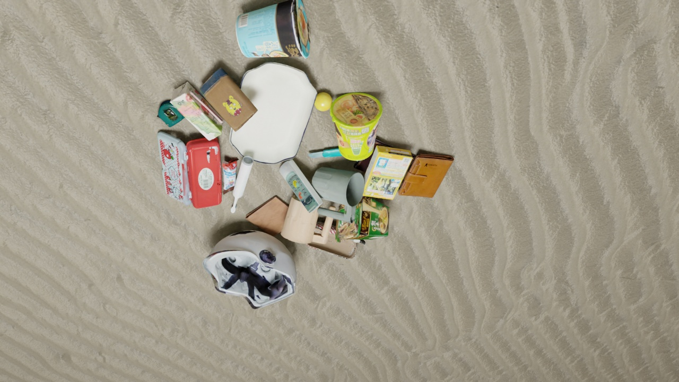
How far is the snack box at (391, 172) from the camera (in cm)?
117.9
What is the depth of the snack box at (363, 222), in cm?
125.4
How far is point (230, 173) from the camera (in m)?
1.180
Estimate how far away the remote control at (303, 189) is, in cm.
117.7
